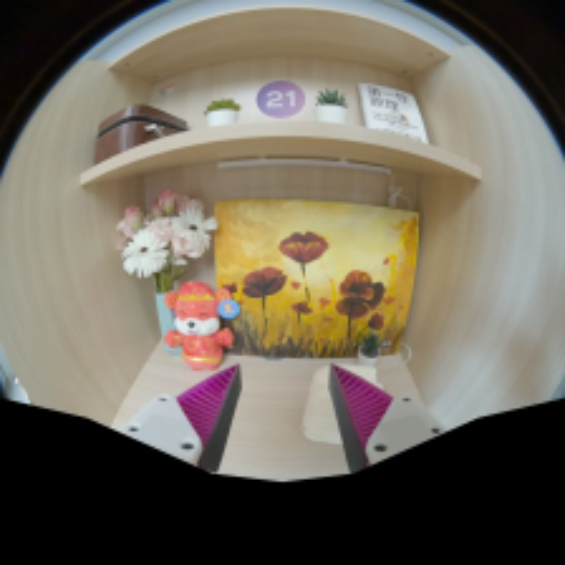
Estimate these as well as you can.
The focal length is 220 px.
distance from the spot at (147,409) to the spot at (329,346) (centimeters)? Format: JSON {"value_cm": 51.0}
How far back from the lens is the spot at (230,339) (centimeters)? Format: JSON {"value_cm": 50.1}
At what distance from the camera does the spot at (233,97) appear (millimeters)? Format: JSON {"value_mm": 382}
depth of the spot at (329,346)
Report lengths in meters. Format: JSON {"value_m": 0.542}
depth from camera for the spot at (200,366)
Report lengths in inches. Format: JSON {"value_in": 19.3}
